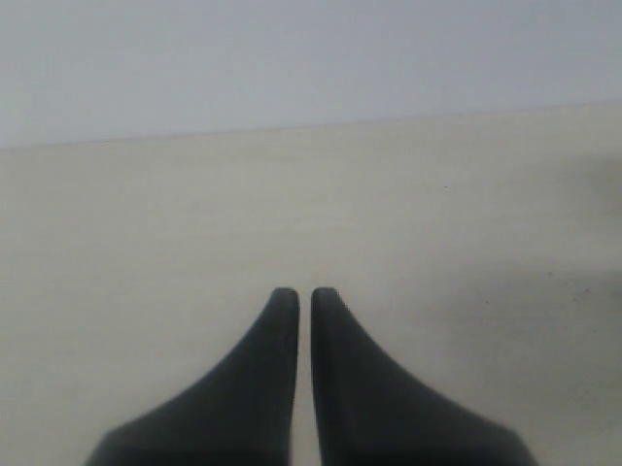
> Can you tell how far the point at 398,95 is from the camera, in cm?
It's roughly 64 cm from the lens.
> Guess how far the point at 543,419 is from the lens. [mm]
The camera is 287 mm from the point at 543,419.
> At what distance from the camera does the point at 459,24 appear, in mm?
Somewhere near 587 mm.
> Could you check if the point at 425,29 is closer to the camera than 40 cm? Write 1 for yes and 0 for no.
0
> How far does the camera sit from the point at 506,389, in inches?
Approximately 12 in.
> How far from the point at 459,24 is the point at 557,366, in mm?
Roughly 427 mm.
